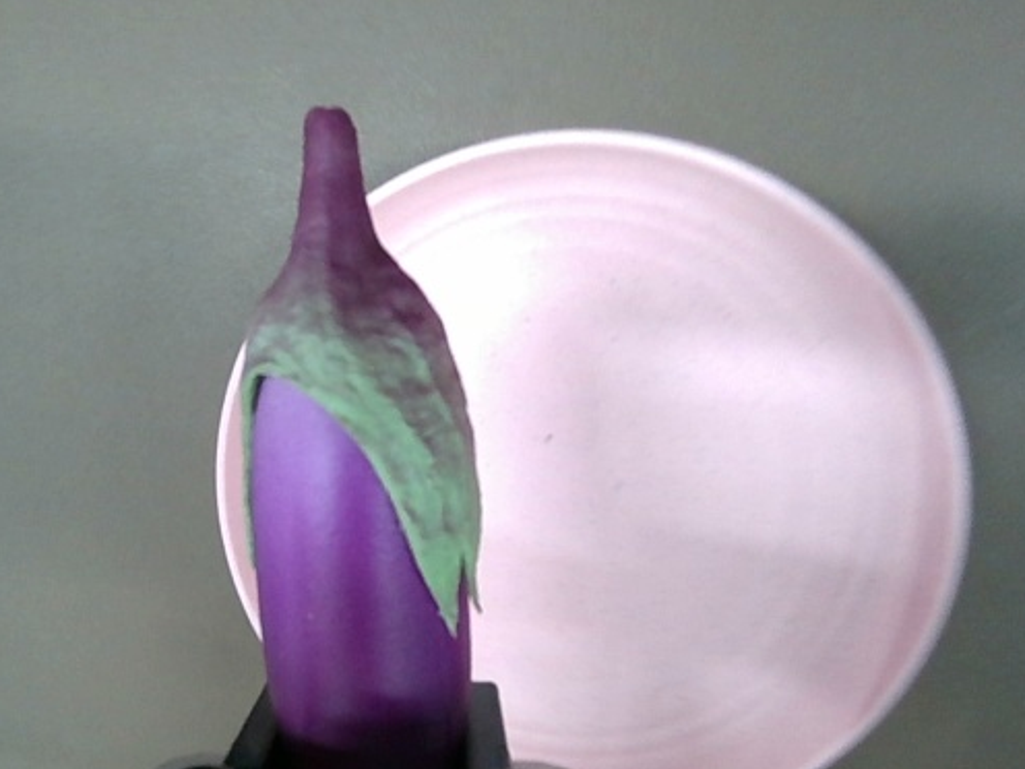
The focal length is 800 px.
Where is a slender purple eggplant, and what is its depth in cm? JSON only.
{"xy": [356, 422], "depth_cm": 10.6}
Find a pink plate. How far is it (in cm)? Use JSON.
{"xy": [724, 466], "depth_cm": 21.7}
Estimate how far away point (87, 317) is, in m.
0.26
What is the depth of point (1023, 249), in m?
0.20
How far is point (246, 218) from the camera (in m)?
0.24
